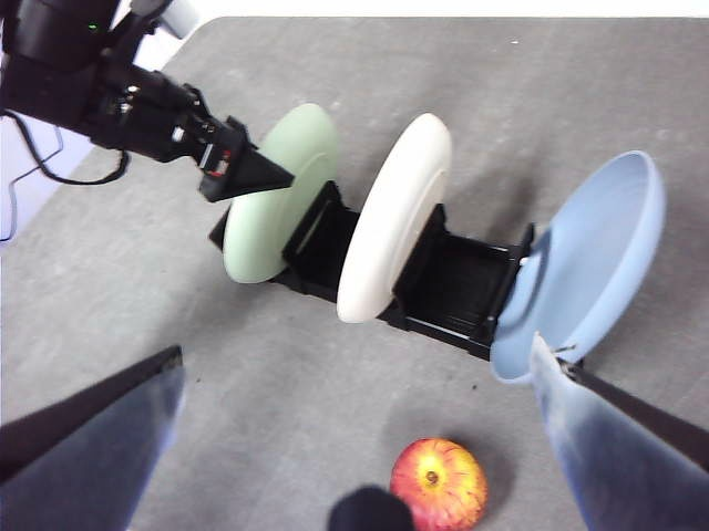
so is the apple at column 439, row 480 left of the tool tip or what
Answer yes or no. -> No.
Need the vertical delta between the gripper's pointing axis and the apple at column 439, row 480 in gripper coordinates. Answer in centimetres. -> Down 21.1 cm.
how far forward must the claw go to be level with the apple at column 439, row 480
Answer in centimetres. -> 17.1 cm.
